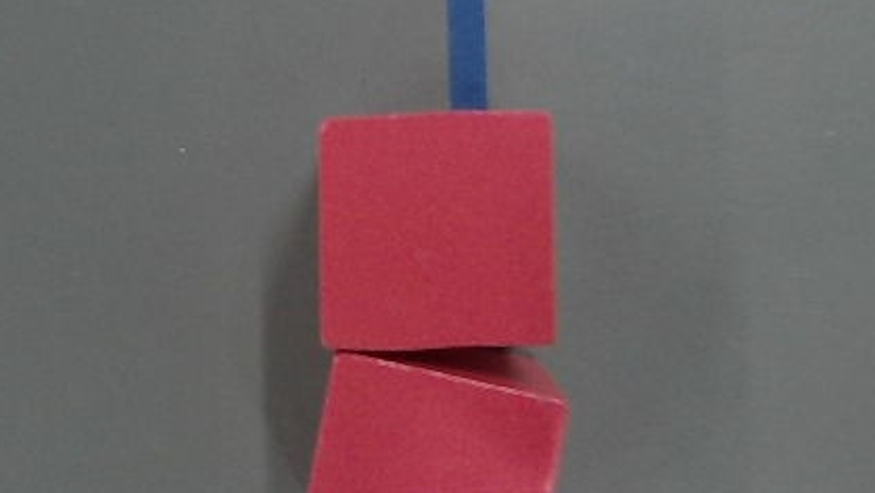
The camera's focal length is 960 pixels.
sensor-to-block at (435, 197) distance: 20 centimeters
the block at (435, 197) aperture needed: 5 centimeters
